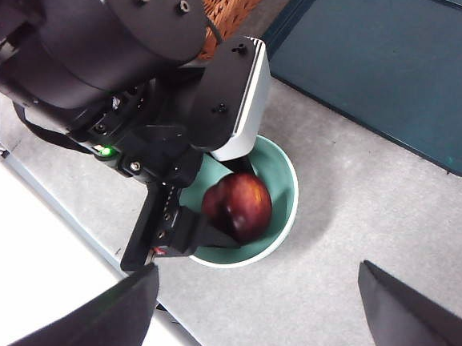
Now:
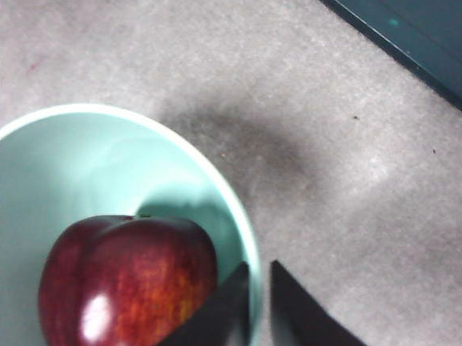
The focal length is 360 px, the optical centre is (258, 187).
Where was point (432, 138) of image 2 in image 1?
[368, 147]
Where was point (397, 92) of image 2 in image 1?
[350, 130]
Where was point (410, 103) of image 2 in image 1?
[356, 134]
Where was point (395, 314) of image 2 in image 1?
[361, 223]
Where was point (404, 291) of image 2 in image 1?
[364, 212]
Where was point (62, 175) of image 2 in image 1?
[210, 170]
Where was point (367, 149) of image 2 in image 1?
[340, 154]
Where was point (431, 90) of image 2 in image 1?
[365, 128]
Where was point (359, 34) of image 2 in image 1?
[332, 110]
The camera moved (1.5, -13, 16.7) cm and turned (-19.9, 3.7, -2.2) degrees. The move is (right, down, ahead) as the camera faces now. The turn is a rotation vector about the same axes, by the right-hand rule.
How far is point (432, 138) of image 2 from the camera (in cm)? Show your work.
Same point in image 1: (368, 147)
Lens distortion: small
Corrected for the turn = (368, 147) rotated by (19.9, -3.7, 2.2) degrees = (357, 16)
Disparity in y = 16 − 138 = -122 px
Pixels from centre = 16 − 187 = -171 px
Depth = (focal length × move down − pixels from centre × move ahead) ÷ disparity = (360 × (-13) − (-171) × 16.7) ÷ (-122) = (-4680 − (-2855.7)) ÷ (-122) = -1824.3 ÷ (-122) = 15.0 cm
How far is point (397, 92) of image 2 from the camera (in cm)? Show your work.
Same point in image 1: (350, 130)
Lens distortion: small
Corrected for the turn = (350, 130) rotated by (19.9, -3.7, 2.2) degrees = (340, -6)
Disparity in y = -6 − 92 = -98 px
Pixels from centre = -6 − 187 = -193 px
Depth = (focal length × move down − pixels from centre × move ahead) ÷ disparity = (360 × (-13) − (-193) × 16.7) ÷ (-98) = (-4680 − (-3223.1)) ÷ (-98) = -1456.9 ÷ (-98) = 14.9 cm
